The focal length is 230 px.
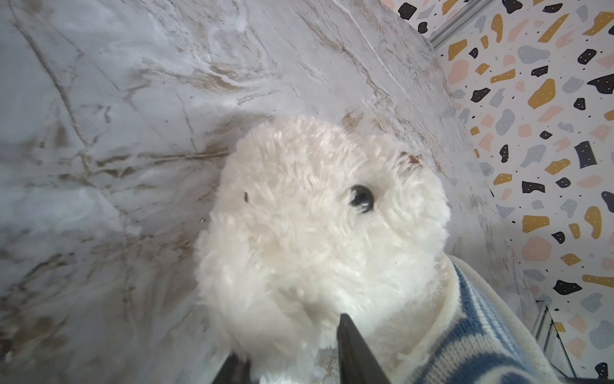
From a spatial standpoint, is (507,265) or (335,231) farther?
(507,265)

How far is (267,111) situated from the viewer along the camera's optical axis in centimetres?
21.2

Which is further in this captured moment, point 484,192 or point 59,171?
point 484,192

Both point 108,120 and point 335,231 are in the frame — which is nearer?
point 335,231

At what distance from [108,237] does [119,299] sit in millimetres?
31

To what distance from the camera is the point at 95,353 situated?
9.9 centimetres

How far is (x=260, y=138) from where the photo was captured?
11.0 cm

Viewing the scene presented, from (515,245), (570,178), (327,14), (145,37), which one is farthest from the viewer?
(515,245)

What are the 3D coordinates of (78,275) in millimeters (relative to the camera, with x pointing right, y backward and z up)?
(-110, -104, -37)

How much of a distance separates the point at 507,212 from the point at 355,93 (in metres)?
0.591

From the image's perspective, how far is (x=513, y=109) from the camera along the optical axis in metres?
0.619

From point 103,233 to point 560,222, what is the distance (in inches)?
33.34

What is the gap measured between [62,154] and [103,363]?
0.328ft

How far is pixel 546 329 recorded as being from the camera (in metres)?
0.523

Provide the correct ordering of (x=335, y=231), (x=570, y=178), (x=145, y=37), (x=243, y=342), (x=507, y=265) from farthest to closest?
1. (x=570, y=178)
2. (x=507, y=265)
3. (x=145, y=37)
4. (x=335, y=231)
5. (x=243, y=342)

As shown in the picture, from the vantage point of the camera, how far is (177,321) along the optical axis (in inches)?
4.79

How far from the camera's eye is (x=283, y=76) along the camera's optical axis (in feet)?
0.794

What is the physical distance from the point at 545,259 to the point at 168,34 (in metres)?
0.855

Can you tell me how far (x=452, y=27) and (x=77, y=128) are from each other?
87.8 centimetres

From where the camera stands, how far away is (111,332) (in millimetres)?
105

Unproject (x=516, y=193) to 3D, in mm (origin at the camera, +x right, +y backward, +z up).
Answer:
(549, -617, -6)

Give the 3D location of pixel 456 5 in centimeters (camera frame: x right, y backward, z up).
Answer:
(40.0, -64.6, 46.7)

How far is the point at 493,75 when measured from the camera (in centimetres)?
64.4
